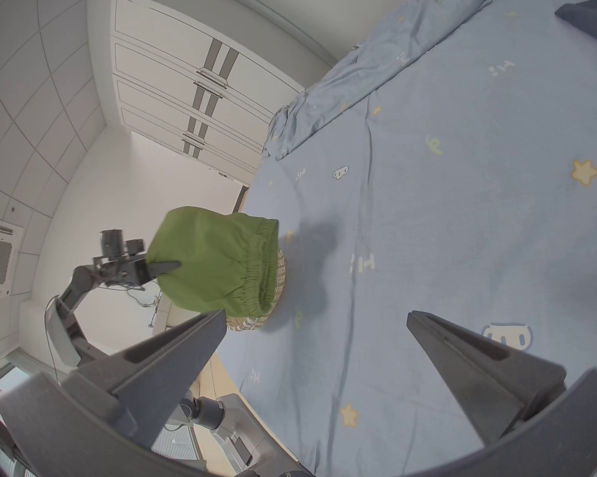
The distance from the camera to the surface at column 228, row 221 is 37.8 centimeters.
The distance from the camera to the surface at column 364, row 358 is 25.9 centimeters.
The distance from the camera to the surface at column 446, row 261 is 20.9 centimeters.
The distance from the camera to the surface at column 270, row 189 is 87.6 centimeters.
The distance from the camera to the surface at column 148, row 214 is 262.7 centimeters.
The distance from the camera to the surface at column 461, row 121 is 22.4 centimeters.
